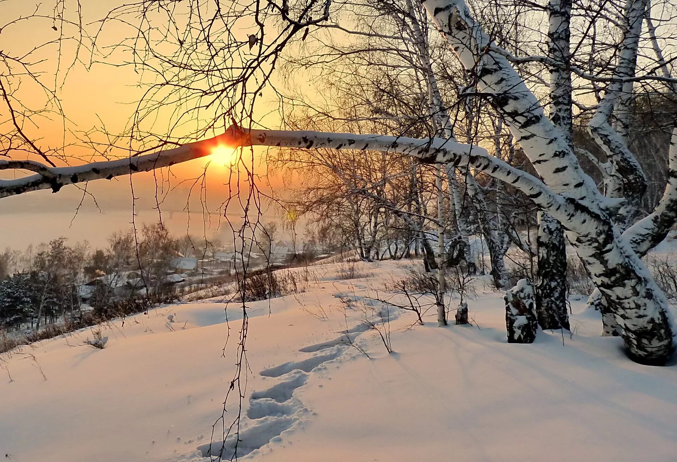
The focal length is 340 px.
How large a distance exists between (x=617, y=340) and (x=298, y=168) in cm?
610

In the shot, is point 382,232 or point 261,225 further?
point 382,232

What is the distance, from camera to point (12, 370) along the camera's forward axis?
4.25m

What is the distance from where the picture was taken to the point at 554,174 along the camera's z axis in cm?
240

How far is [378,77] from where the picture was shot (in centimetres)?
518

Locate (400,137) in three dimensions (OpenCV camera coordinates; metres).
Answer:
(0.32, -0.49, 1.78)

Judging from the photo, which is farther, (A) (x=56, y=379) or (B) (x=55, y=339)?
(B) (x=55, y=339)

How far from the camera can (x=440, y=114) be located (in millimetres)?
4035

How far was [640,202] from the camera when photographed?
3.57 meters

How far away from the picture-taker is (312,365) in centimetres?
352

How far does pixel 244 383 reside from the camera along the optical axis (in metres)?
3.20

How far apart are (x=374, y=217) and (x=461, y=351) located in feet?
16.9

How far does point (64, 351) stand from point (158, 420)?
332 centimetres

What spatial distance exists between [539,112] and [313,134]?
150 cm

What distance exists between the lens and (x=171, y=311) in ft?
22.0

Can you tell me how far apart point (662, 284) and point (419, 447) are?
729 centimetres

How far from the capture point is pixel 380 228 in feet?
30.2

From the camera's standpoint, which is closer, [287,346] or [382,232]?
[287,346]

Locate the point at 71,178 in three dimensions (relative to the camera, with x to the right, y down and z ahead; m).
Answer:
(-1.10, -0.22, 1.43)

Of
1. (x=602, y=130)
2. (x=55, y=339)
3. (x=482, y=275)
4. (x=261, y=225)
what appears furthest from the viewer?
(x=482, y=275)

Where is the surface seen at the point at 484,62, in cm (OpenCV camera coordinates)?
(88, -101, 207)

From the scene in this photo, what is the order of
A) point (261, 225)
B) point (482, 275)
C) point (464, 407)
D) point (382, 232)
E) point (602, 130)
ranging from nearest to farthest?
point (261, 225) < point (464, 407) < point (602, 130) < point (482, 275) < point (382, 232)

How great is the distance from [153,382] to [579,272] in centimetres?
995
